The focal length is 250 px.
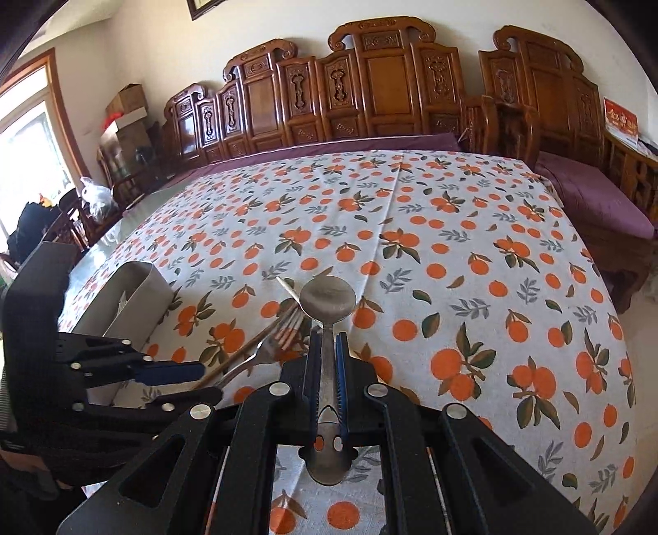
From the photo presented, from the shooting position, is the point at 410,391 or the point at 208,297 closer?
the point at 410,391

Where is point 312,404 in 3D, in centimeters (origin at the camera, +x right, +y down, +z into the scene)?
(-0.5, 4.2, 7.6)

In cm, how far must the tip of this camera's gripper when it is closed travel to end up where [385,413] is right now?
6.2

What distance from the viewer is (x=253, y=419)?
0.064 meters

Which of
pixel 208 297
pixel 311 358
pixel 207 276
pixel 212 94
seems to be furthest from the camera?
pixel 212 94

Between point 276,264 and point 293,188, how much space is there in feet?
0.738

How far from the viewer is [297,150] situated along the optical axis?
1.116m

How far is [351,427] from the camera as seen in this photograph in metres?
0.068

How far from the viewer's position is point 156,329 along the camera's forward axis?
26.2 centimetres

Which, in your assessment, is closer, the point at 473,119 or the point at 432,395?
the point at 432,395

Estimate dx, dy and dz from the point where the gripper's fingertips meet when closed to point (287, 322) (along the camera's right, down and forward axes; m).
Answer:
(-0.039, 0.005, 0.103)

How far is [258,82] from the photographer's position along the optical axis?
1086 millimetres

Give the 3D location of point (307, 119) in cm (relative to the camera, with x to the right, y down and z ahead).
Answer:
(-10.4, -81.9, 112.5)

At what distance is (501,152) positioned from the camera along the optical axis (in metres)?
0.502

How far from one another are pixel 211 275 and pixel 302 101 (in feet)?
3.906

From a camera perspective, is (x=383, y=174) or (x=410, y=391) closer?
(x=410, y=391)

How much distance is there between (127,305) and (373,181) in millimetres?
416

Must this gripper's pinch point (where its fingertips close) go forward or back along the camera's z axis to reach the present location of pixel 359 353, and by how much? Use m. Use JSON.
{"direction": "forward", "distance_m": 0.065}

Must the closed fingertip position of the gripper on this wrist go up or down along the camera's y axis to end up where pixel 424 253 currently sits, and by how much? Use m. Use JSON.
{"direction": "up", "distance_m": 0.063}

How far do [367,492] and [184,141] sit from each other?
210.5cm

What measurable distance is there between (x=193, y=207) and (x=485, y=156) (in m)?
0.702

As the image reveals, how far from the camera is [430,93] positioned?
0.844m

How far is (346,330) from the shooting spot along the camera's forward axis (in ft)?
0.696

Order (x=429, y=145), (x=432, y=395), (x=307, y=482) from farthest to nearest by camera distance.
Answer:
(x=429, y=145), (x=432, y=395), (x=307, y=482)

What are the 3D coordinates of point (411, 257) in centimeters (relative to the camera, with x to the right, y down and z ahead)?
(9.0, -2.2, 26.1)

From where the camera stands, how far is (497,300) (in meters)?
0.196

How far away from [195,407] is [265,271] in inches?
9.22
